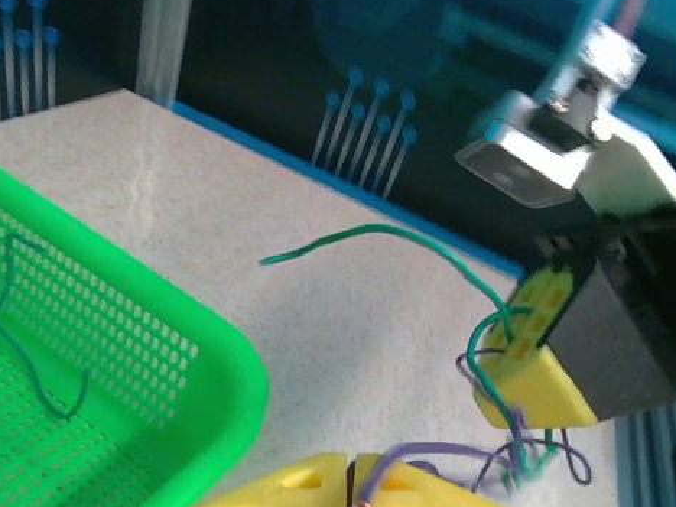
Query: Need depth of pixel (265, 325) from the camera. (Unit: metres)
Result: About 0.475 m
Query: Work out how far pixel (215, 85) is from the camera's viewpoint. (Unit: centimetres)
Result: About 79.1 cm
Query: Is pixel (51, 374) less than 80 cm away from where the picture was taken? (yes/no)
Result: Yes
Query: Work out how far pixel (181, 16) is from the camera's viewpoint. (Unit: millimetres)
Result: About 752 mm
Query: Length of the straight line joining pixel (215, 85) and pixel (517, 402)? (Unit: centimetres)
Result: About 69.3 cm
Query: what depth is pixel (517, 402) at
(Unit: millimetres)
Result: About 206 mm
